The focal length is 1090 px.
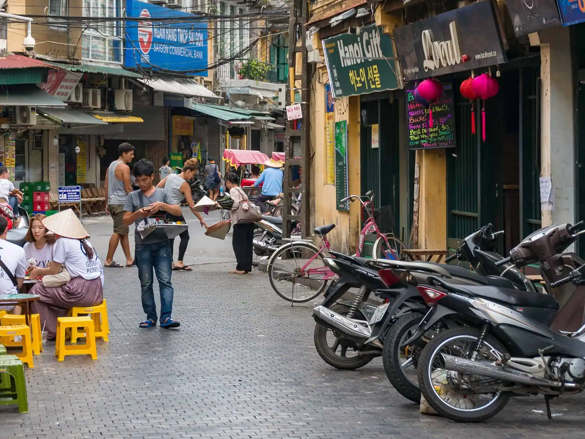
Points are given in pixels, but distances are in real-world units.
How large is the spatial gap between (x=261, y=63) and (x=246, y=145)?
491 centimetres

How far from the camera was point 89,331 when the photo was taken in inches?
397

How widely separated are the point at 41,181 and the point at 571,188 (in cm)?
2328

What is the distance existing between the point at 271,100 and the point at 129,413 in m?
45.9

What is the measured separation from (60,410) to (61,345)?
2218 mm

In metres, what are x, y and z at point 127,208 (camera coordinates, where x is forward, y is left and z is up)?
(12.00, 1.82, 0.12)

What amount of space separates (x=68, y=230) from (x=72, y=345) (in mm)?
1253

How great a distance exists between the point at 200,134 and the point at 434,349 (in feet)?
132

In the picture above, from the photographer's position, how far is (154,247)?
38.2 ft

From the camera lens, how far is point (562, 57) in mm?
11704

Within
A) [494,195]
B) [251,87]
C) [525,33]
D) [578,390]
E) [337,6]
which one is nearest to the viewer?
[578,390]

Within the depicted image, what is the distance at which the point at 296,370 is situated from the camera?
378 inches

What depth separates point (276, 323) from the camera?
12520mm

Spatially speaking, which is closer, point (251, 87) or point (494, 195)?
point (494, 195)

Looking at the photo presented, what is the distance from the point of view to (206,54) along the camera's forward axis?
4182 cm

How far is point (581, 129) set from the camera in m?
11.6

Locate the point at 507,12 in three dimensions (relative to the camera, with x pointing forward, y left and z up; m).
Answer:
(12.32, -2.40, 2.31)

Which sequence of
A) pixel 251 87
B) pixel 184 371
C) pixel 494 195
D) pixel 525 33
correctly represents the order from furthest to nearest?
1. pixel 251 87
2. pixel 494 195
3. pixel 525 33
4. pixel 184 371

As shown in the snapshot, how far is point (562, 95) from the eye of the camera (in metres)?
11.7

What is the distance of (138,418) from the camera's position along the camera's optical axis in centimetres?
762

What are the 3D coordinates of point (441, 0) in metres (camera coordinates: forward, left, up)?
(14.74, -1.99, 2.94)

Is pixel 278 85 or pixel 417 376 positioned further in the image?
pixel 278 85

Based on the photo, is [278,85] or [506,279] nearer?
[506,279]
